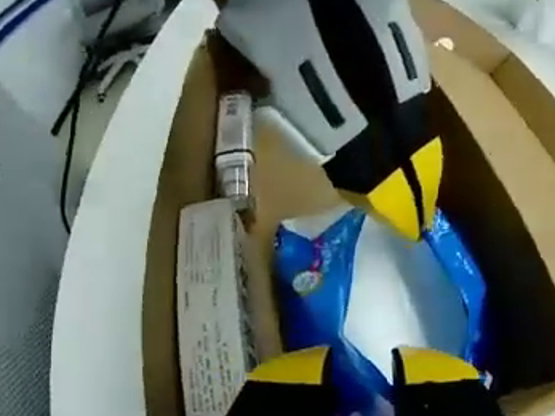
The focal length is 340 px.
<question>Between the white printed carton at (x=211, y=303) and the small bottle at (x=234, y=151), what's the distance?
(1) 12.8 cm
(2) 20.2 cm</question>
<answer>(1) 12.8 cm</answer>
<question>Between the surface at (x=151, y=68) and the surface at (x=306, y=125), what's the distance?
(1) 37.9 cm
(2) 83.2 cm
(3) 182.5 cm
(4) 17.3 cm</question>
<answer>(1) 37.9 cm</answer>
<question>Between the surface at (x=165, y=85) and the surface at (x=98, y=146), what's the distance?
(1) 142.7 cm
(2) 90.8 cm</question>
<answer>(1) 142.7 cm</answer>
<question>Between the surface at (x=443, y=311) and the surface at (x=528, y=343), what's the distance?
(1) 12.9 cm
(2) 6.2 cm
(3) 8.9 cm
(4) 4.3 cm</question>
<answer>(4) 4.3 cm</answer>
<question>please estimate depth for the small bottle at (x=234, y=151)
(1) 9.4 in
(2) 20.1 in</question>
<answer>(1) 9.4 in</answer>
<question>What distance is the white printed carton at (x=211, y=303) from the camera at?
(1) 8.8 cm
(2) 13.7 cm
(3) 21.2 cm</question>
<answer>(2) 13.7 cm</answer>
